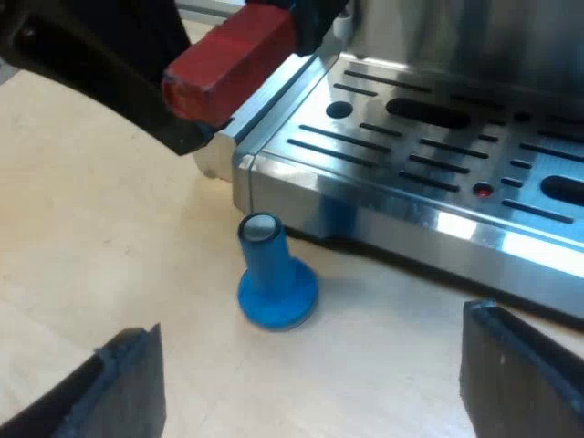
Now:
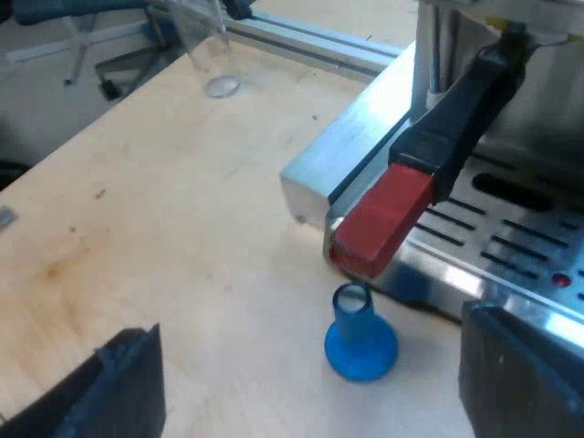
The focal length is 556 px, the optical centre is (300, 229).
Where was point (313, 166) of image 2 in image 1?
hidden
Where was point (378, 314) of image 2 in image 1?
[295, 257]
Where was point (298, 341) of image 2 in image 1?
[209, 297]
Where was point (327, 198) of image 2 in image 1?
[232, 138]
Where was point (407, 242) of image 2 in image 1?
[319, 171]
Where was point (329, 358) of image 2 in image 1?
[243, 308]
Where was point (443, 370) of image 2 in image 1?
[368, 307]
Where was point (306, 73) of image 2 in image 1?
hidden
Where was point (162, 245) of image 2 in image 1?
[53, 214]
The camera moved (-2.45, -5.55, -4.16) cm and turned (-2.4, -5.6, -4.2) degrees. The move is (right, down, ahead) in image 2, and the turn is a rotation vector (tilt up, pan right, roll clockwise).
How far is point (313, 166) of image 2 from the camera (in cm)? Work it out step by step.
Match in image 1: hidden, so can't triangulate
Depth ~ 44.1 cm
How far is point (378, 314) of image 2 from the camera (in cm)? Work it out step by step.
Match in image 1: (295, 257)
Lens distortion: small
Corrected for the turn = (295, 257) rotated by (2.4, 5.6, 4.2) degrees = (348, 235)
Parallax in y = 235 - 314 = -79 px
Pixels from centre = 235 - 229 = 6 px
Depth = (focal length * move down - pixels from centre * move ahead) / parallax = (556 * (-5.55) - 6 * (-4.16)) / (-79) = (-3085.8 - (-24.96)) / (-79) = -3060.84 / (-79) = 38.7 cm
